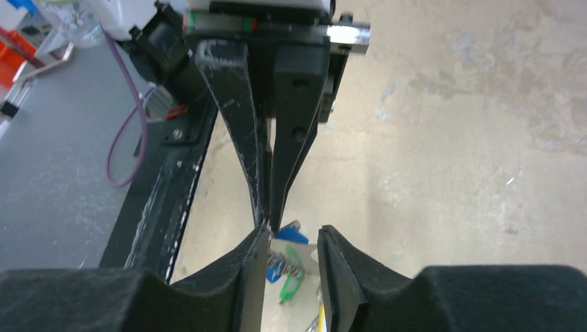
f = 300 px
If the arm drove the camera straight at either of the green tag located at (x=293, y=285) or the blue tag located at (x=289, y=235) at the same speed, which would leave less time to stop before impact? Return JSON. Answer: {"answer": "the blue tag"}
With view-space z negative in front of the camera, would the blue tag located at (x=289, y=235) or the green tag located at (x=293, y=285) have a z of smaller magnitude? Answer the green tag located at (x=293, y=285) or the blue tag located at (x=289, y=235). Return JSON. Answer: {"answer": "the blue tag"}
